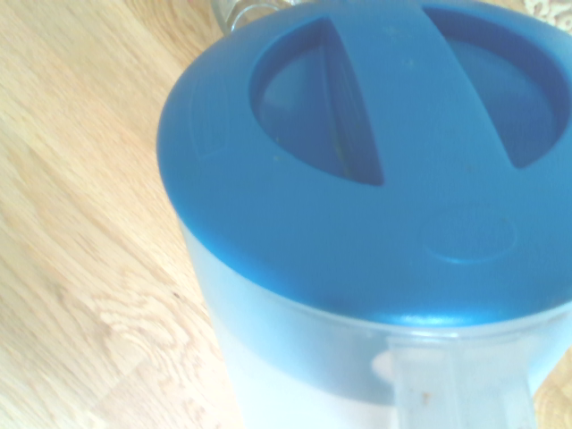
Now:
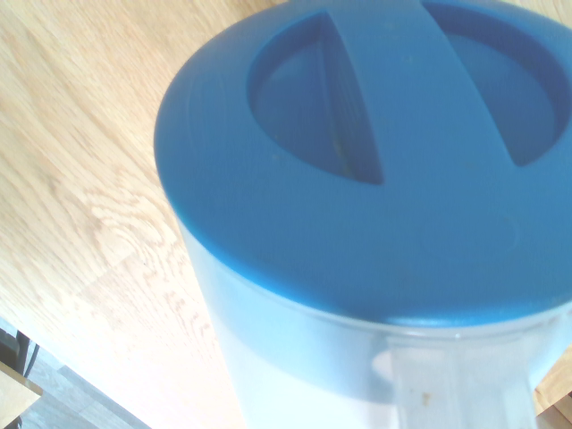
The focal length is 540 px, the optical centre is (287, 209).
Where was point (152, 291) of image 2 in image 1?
[168, 400]
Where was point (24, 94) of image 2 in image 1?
[29, 207]
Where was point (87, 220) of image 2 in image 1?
[96, 327]
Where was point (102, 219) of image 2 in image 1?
[111, 324]
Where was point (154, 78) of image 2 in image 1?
[151, 178]
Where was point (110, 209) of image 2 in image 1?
[118, 313]
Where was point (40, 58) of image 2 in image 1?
[43, 171]
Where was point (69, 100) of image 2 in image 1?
[72, 208]
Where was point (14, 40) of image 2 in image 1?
[18, 158]
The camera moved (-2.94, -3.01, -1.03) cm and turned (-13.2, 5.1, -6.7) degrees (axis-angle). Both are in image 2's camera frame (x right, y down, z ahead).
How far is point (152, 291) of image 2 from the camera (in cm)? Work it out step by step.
Match in image 1: (168, 400)
Lens distortion: small
With the camera's turn undone = (168, 400) rotated by (13.2, -5.1, 6.7) degrees = (110, 254)
Parallax in x = 110 − 152 = -42 px
Pixels from centre = 110 − 287 = -177 px
Depth = (focal length × move right − pixels from centre × move ahead) / parallax = (540 × (-2.94) − (-177) × (-1.03)) / (-42) = (-1587.6 − 182.31) / (-42) = -1769.91 / (-42) = 42.1 cm
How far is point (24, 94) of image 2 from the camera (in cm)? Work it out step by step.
Match in image 1: (29, 207)
Lens distortion: small
With the camera's turn undone = (29, 207) rotated by (13.2, -5.1, 6.7) degrees = (-34, 41)
Parallax in x = -34 − 24 = -58 px
Pixels from centre = -34 − 287 = -321 px
Depth = (focal length × move right − pixels from centre × move ahead) / parallax = (540 × (-2.94) − (-321) × (-1.03)) / (-58) = (-1587.6 − 330.63) / (-58) = -1918.23 / (-58) = 33.1 cm
